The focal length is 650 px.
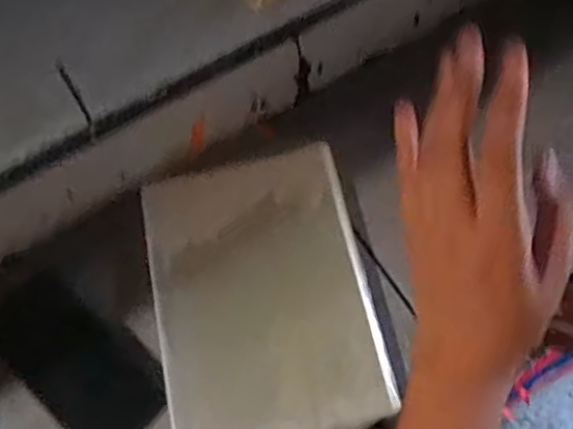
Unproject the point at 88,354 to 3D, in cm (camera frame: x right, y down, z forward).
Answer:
(-16.5, 11.8, 57.1)

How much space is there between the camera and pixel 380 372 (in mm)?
548

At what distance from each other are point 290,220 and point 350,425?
0.651 ft

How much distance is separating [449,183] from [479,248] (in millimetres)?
35

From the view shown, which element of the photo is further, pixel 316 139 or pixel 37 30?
pixel 316 139

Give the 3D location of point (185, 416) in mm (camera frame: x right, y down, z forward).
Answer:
(-81, 165, 553)

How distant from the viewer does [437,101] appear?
0.986ft

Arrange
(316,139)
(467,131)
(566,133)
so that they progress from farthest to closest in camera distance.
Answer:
(566,133), (316,139), (467,131)

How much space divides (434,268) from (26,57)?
25.7 centimetres

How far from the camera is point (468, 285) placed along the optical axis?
1.021ft

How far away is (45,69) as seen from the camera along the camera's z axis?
37.4cm

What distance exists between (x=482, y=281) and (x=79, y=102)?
9.14 inches

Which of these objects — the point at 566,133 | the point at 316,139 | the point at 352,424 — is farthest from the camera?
the point at 566,133

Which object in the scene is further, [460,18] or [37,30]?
[460,18]

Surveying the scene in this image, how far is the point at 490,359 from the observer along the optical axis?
31.5cm

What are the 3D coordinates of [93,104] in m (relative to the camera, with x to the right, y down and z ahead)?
(-0.102, -0.060, 0.357)

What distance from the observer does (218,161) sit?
2.103ft

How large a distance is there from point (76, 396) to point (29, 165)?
269mm

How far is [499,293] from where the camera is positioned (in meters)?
0.309

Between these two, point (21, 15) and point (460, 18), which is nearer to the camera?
point (21, 15)

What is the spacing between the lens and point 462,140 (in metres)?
0.290

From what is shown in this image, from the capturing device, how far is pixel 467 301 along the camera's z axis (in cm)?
31.3

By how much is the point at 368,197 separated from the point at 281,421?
0.220 metres
